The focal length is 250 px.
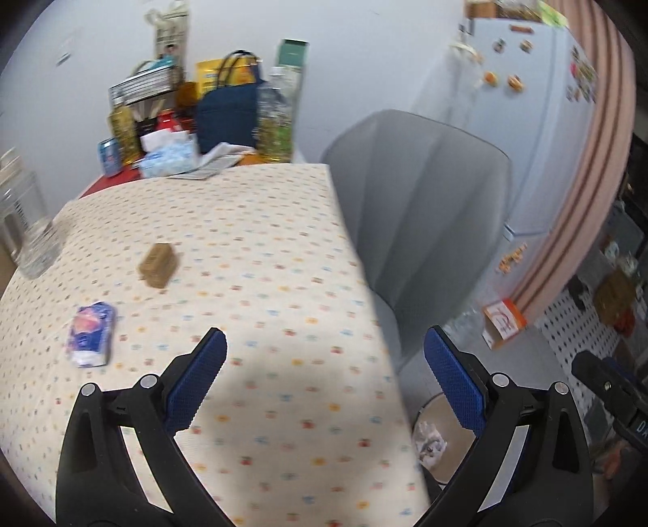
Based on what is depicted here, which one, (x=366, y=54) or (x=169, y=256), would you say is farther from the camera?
(x=366, y=54)

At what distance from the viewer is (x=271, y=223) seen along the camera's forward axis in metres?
0.356

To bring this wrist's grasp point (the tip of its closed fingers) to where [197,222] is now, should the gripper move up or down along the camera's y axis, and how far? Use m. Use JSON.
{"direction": "up", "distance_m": 0.091}

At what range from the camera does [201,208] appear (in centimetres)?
37.7

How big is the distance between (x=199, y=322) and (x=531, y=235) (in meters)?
1.183

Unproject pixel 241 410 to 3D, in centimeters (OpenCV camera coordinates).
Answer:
(-6.5, 11.9, 16.3)

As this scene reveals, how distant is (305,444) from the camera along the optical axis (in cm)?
14.9

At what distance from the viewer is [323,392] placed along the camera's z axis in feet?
0.604

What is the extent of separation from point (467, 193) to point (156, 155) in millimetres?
676

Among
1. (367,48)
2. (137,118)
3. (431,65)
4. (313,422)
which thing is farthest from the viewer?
(431,65)

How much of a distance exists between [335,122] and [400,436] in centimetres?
102.8

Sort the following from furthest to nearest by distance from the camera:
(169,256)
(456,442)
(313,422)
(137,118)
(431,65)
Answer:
(431,65) → (137,118) → (456,442) → (169,256) → (313,422)

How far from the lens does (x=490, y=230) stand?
359 mm

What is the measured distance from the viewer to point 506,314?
104.4 cm

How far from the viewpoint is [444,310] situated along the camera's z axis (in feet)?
1.442

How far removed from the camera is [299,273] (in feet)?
0.938

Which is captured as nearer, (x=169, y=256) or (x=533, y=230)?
(x=169, y=256)

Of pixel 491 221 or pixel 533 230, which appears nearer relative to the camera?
pixel 491 221

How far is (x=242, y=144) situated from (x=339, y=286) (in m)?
0.499

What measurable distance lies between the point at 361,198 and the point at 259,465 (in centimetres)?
59.7

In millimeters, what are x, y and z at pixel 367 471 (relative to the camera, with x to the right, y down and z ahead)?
(32, 157, 133)

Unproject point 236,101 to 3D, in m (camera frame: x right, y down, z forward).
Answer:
(-0.216, -0.391, 0.502)

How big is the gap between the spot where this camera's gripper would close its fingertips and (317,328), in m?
0.105

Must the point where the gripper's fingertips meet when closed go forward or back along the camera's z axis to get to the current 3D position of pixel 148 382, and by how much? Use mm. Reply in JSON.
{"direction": "back", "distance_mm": 70}

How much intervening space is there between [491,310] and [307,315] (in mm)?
1228

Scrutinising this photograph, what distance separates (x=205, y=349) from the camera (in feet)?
0.295

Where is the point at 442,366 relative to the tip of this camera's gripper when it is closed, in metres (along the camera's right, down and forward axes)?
(0.050, 0.010, -0.041)
